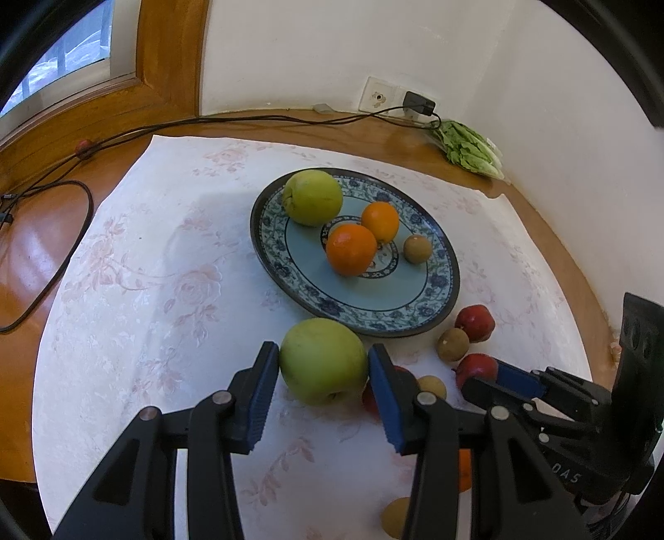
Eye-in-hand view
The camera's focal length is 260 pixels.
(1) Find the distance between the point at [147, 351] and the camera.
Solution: 4.7 inches
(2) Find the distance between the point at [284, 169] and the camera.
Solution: 10.0 inches
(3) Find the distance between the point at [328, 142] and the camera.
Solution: 13.1 inches
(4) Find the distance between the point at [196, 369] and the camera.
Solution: 4.9 inches
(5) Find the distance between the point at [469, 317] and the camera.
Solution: 6.5 inches
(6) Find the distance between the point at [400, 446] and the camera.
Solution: 2.5 inches
